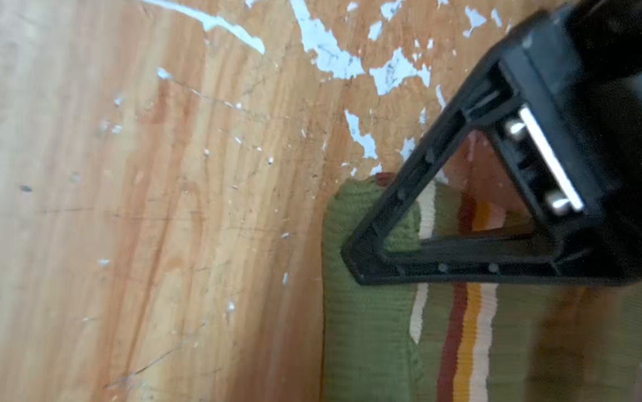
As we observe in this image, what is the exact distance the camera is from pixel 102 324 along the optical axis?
0.115m

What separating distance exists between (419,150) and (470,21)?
10.9 cm

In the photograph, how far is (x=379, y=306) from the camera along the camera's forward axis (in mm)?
153

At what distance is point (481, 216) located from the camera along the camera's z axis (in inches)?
7.40

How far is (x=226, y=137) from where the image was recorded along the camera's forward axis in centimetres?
13.3

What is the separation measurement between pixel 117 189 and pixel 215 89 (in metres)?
0.046

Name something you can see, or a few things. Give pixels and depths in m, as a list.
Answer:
- green sock [465,342]: 0.173 m
- counter [44,231]: 0.109 m

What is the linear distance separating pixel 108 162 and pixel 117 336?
5.2cm

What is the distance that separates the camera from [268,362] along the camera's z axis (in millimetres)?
139

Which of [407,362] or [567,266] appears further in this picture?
[407,362]

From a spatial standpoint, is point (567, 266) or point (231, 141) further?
point (231, 141)

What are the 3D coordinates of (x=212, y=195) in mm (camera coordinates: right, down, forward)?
(-39, -2, 131)

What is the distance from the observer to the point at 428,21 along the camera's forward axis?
17.5 centimetres

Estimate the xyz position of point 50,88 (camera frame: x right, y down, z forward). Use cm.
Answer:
(-8.2, -3.2, 11.0)

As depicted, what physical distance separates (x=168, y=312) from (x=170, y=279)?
0.010 m

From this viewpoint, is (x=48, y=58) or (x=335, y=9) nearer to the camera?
(x=48, y=58)

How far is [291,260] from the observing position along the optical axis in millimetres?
144

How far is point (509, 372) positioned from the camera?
0.185m
